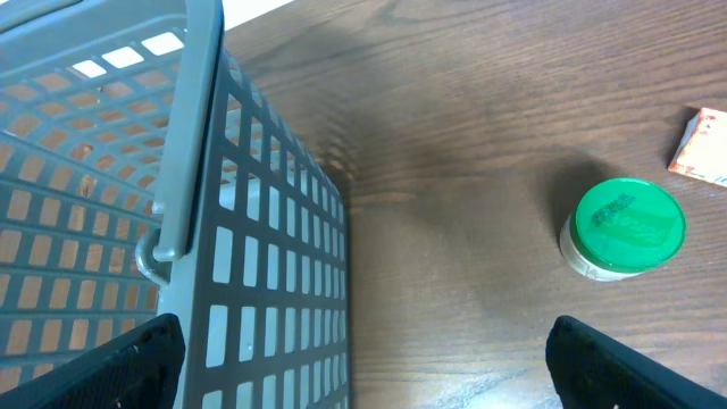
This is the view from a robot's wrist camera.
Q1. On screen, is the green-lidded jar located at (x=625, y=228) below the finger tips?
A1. No.

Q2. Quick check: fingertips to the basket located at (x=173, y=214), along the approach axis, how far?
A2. 4.3 centimeters.

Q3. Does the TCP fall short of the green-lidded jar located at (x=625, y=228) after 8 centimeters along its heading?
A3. Yes.

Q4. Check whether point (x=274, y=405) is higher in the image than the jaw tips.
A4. No.

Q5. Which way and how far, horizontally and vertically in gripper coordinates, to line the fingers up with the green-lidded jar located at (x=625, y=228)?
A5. 17.7 centimeters right and 5.2 centimeters down.

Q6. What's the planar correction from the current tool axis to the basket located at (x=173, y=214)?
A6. 6.7 centimeters left and 1.3 centimeters up.

